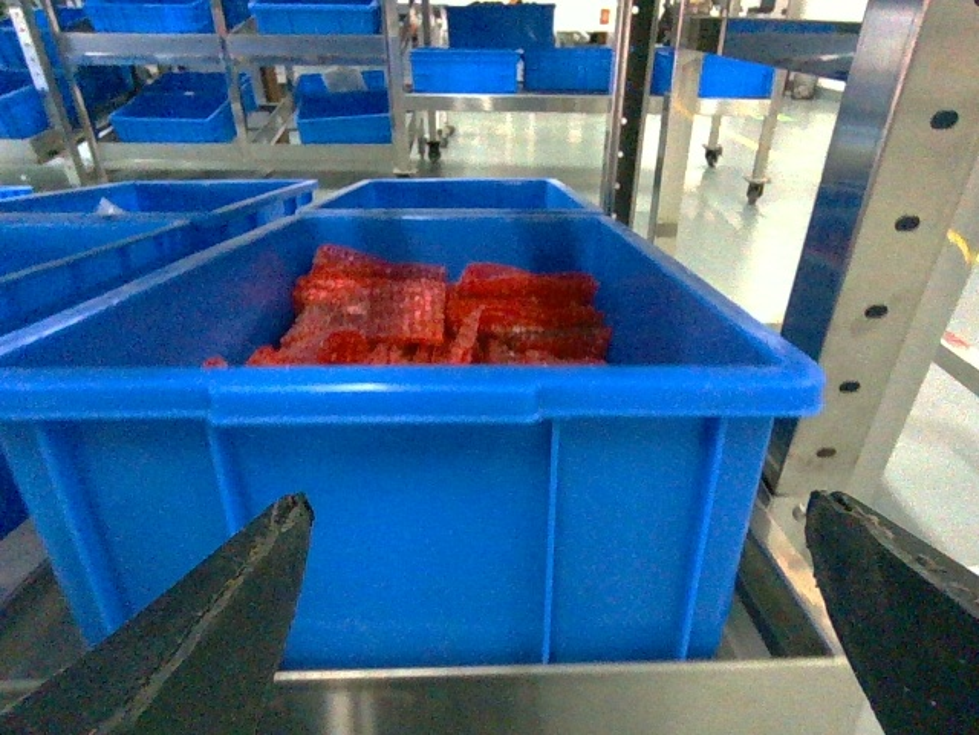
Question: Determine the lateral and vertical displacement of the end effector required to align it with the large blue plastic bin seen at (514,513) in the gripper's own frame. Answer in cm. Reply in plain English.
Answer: Move 0.5 cm to the left and 10.8 cm down.

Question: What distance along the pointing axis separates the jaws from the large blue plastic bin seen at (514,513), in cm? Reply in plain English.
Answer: 11.9 cm forward.

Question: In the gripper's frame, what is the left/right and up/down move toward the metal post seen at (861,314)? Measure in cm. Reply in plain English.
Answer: The sideways and vertical offset from the gripper's axis to the metal post seen at (861,314) is 18.2 cm to the right and 6.6 cm down.

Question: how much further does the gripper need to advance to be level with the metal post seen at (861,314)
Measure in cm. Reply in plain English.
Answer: That'd be 23.0 cm.

